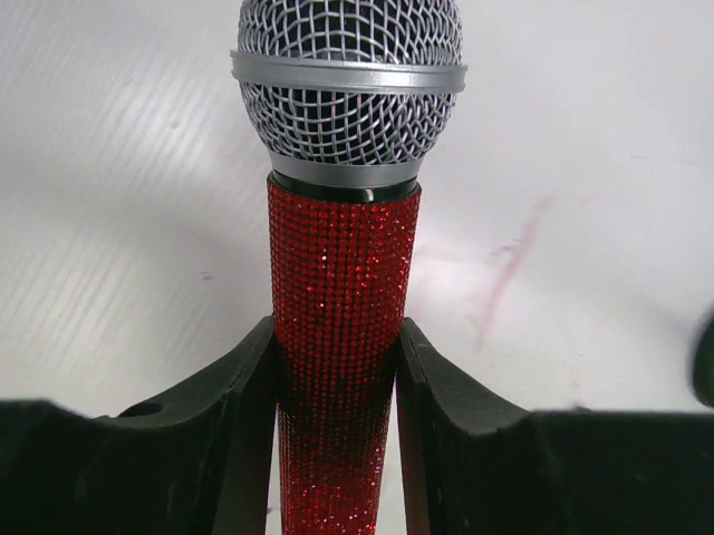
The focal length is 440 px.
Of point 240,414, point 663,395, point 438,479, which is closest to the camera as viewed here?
point 438,479

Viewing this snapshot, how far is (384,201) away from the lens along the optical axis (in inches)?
3.91

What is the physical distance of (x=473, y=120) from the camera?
251mm

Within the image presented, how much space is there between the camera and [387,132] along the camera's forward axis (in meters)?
0.089

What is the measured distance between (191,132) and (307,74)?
14.6 cm

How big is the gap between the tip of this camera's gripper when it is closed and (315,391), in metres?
0.033

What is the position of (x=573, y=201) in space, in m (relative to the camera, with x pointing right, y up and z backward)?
(0.141, 0.047, -0.286)

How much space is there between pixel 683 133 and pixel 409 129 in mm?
312

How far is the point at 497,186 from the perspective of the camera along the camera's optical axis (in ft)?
0.869

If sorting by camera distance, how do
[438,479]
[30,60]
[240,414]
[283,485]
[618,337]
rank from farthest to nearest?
[618,337] → [30,60] → [283,485] → [240,414] → [438,479]

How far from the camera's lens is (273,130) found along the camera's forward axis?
0.092 m

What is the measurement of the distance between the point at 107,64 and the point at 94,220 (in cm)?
7.0

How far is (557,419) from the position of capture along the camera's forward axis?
0.109 ft

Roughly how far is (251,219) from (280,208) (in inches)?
5.03

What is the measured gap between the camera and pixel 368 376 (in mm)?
119

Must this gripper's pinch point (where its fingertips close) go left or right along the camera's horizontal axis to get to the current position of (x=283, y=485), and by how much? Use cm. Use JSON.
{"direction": "left", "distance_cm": 1.9}

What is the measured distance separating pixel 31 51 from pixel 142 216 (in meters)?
0.079

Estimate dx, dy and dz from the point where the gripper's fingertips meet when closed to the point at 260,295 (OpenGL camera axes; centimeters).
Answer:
(-4.7, 0.6, -8.4)

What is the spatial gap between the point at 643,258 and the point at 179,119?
1.046 feet

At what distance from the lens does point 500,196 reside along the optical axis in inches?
10.52

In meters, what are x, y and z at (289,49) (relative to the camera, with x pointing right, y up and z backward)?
(-0.013, 0.042, -0.082)

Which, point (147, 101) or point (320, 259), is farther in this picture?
point (147, 101)

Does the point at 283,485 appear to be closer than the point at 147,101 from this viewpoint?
Yes

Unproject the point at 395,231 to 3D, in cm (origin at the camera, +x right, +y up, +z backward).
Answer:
(0.8, 1.0, -10.3)

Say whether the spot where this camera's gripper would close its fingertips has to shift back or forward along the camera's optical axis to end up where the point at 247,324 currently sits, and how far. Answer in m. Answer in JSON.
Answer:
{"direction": "forward", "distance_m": 0.085}

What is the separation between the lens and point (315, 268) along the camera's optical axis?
0.103m

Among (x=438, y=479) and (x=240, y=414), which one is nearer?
(x=438, y=479)
